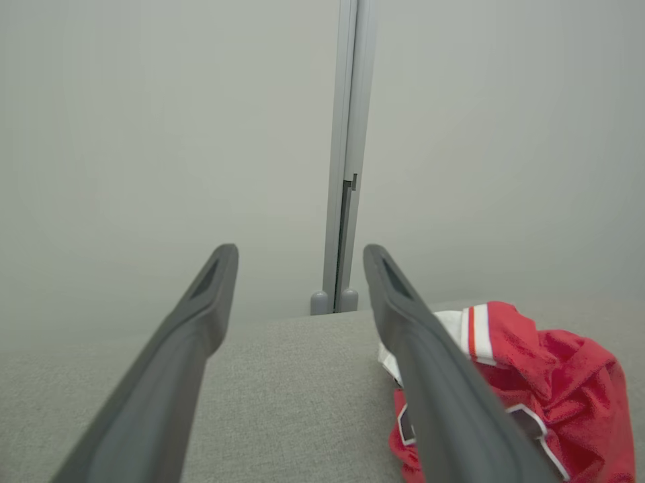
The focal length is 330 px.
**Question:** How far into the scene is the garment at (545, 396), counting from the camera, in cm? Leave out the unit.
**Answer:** 18.1

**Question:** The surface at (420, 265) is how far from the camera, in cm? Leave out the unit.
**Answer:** 75.0

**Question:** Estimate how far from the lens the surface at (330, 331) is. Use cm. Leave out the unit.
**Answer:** 40.0

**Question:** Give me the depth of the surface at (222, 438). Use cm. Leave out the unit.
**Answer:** 25.0

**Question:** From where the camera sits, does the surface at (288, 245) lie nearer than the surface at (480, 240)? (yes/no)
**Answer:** yes

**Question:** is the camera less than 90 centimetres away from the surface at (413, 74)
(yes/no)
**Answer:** yes

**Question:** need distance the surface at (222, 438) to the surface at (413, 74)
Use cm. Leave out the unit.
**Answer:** 62.0

